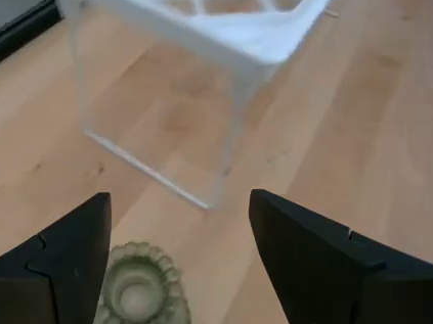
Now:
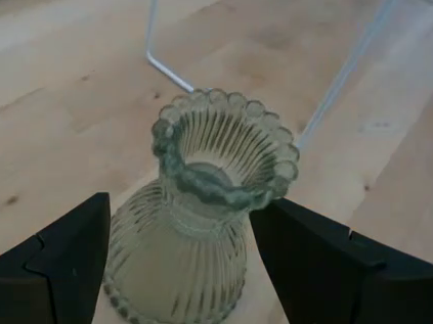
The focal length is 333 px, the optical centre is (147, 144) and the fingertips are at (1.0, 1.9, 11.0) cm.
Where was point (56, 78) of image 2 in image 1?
[13, 172]
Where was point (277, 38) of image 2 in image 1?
[197, 84]
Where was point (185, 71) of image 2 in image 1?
[122, 138]
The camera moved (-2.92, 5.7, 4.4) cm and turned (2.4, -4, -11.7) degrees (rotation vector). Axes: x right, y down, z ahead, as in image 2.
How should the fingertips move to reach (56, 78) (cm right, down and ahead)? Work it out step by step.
Same point in image 1: (13, 172)
Lens distortion: small
With the camera's turn undone = (13, 172) rotated by (-2.4, 4, 11.7) degrees = (35, 160)
Disparity in y = 160 - 78 = 82 px
Pixels from centre = 160 - 144 = 16 px
Depth = (focal length * move down - pixels from centre * move ahead) / disparity = (333 * 5.7 - 16 * 4.4) / 82 = (1898.1 - 70.4) / 82 = 1827.7 / 82 = 22.3 cm
Right of the camera = (x - centre x) * depth / focal length = (56 - 147) * 22.3 / 333 = -6.1 cm
Down from the camera = (y - centre y) * depth / focal length = (78 - 144) * 22.3 / 333 = -4.4 cm
From the fingertips = (right, down, depth) - fingertips = (-6.1, -4.4, 22.3) - (1.0, 1.9, 11.0) = (-7.1, -6.3, 11.3) cm
Is that point where the fingertips would close? no
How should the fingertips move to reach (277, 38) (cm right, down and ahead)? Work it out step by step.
Same point in image 1: (197, 84)
Lens distortion: small
With the camera's turn undone = (197, 84) rotated by (-2.4, 4, 11.7) degrees = (230, 111)
Disparity in y = 111 - 38 = 73 px
Pixels from centre = 111 - 144 = -33 px
Depth = (focal length * move down - pixels from centre * move ahead) / disparity = (333 * 5.7 - (-33) * 4.4) / 73 = (1898.1 - (-145.2)) / 73 = 2043.3 / 73 = 28.0 cm
Right of the camera ~ 11.1 cm
Down from the camera ~ -9.0 cm
From the fingertips = (right, down, depth) - fingertips = (11.1, -9.0, 28.0) - (1.0, 1.9, 11.0) = (10.1, -10.9, 17.0) cm
Is that point where the fingertips would close? no
